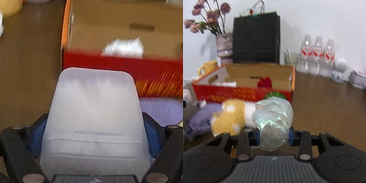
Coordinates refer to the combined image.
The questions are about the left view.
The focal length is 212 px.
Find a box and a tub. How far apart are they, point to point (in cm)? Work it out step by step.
Box: pixel (154, 71), depth ≈ 23.6 cm
Tub: pixel (94, 119), depth ≈ 12.2 cm
Gap in the image plane ≈ 7.1 cm
Depth gap = 23.6 - 12.2 = 11.4 cm
Total distance = sqrt(gap in the image plane^2 + depth gap^2) = sqrt(7.1^2 + 11.4^2) = 13.4 cm
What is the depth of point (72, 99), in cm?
13.5
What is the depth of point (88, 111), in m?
0.126
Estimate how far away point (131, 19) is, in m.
0.438
